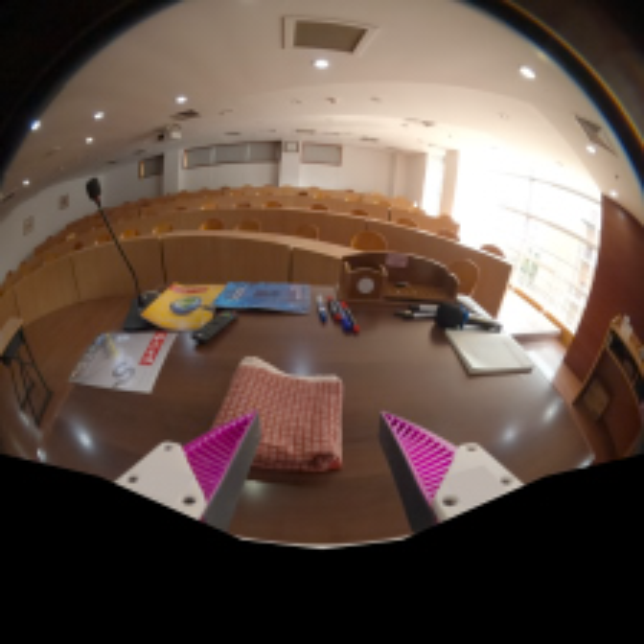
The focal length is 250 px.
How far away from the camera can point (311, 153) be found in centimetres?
591.0

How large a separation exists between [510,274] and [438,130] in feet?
8.826

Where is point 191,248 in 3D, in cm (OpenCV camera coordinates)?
(-139.4, -76.9, 233.8)

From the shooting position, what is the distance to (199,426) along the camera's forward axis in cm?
34.1

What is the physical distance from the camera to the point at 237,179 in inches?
231.80

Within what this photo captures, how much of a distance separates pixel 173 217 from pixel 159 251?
4.305 ft

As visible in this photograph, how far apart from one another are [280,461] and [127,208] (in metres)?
6.530

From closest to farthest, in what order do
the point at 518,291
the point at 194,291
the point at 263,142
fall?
the point at 194,291 → the point at 518,291 → the point at 263,142

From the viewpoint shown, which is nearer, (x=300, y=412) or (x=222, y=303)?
(x=300, y=412)

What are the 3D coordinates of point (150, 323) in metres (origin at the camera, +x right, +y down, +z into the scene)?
(-0.455, 0.006, 0.555)

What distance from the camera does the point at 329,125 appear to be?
145.33 inches

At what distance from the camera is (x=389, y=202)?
4704 millimetres

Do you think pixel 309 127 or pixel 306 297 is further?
pixel 309 127

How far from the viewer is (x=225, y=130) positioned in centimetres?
366.2

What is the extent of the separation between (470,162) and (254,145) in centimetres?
560.5

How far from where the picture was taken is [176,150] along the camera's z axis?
480.5 centimetres

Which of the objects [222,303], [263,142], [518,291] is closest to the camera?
[222,303]

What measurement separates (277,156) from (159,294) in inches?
269.40

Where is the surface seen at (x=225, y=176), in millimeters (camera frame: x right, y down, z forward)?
(-2685, -4003, 5773)

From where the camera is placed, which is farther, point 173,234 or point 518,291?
point 518,291

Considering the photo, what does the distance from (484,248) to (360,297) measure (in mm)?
2932

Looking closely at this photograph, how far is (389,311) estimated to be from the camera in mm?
734

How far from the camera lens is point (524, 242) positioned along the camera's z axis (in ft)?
11.668
